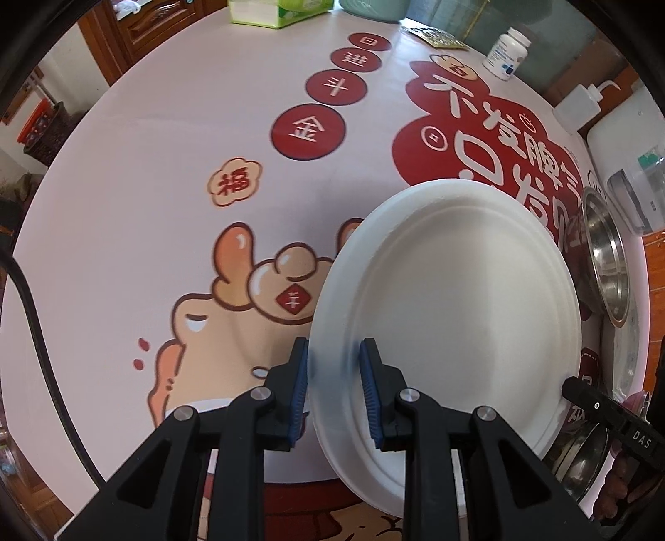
Prompt: Who is nearer to the camera, the point at column 186, row 167 or the point at column 306, row 90?
[a] the point at column 186, row 167
[b] the point at column 306, row 90
Response: [a]

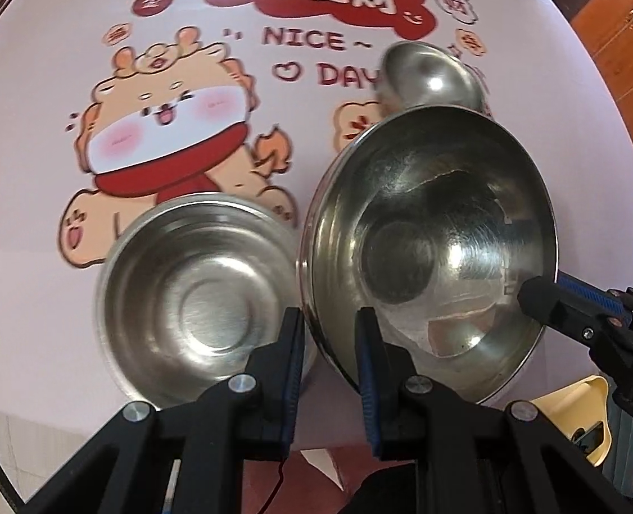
Prompt: Who is nearer to the camera, the point at column 289, row 426 or the point at column 95, row 245?
[a] the point at column 289, row 426
[b] the point at column 95, row 245
Response: [a]

